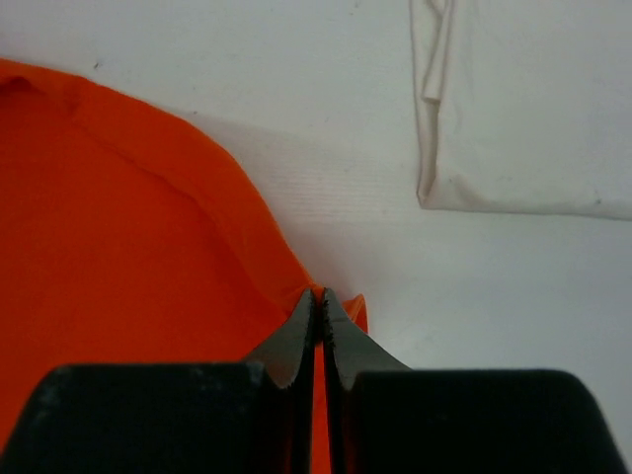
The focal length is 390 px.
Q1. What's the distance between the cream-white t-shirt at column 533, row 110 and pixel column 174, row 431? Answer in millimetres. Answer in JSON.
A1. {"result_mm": 360}

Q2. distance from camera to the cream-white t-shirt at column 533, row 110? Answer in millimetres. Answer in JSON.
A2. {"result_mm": 314}

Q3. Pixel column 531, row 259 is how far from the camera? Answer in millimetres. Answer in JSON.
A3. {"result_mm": 345}

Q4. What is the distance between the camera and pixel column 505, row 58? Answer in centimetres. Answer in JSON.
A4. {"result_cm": 31.2}

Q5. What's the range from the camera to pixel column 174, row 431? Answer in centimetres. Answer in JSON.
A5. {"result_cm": 3.1}

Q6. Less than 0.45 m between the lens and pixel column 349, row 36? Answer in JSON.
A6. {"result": true}

